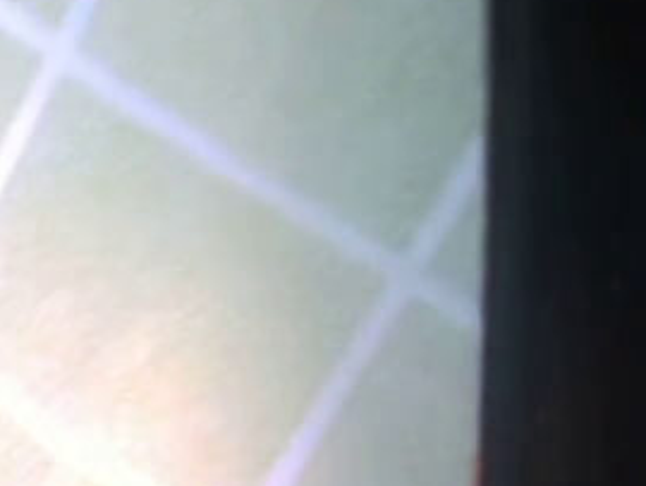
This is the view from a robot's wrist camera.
From point column 606, row 87 to the black case wall at pixel column 577, row 281 it is 2 centimetres.
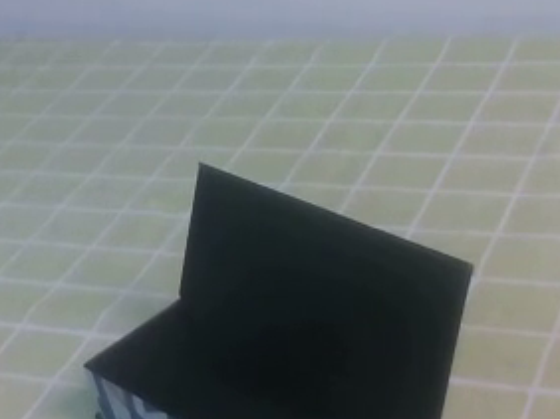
From the case at pixel column 286, row 368 to point column 275, row 201 it is 7 centimetres.
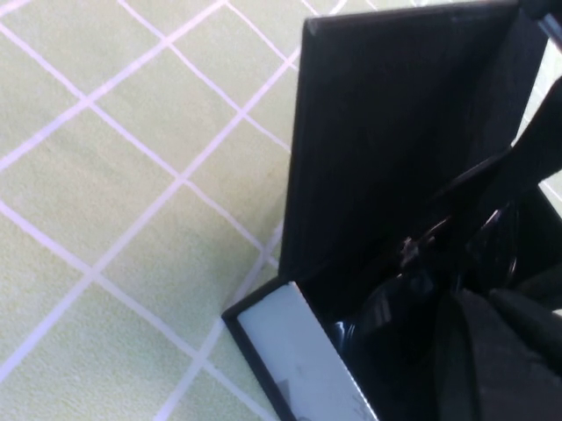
From point column 258, row 113 to point column 268, row 315 it is 10 centimetres.
